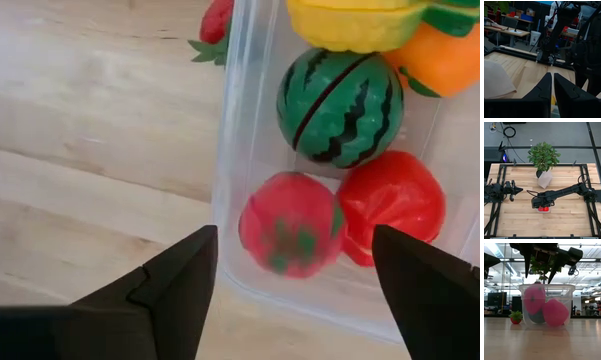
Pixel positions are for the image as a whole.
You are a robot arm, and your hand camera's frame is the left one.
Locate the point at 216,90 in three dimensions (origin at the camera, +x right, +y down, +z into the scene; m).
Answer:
(-0.015, -0.057, 0.211)

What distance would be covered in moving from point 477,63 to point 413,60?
25 millimetres

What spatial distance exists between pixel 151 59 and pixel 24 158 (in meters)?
0.143

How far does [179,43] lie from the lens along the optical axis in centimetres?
20.8

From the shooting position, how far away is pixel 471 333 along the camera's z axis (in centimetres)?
6.0

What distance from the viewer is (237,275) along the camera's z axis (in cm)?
25.1

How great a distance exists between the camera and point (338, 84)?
0.397 ft

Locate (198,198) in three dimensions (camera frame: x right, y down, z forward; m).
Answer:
(-0.030, 0.013, 0.240)

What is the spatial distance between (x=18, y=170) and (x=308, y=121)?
0.851ft

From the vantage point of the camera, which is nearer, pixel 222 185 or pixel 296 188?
pixel 296 188

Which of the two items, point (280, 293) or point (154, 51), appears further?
point (280, 293)

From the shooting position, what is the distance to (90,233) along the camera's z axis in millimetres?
281

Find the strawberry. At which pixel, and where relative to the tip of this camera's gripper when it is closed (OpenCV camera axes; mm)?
(214, 24), offset (-33, -101, 64)

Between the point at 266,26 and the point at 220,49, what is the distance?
3.3 centimetres

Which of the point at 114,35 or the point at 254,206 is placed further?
the point at 114,35

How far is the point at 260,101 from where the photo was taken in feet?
0.668

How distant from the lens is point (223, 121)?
0.216 m

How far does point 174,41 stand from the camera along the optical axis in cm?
20.9
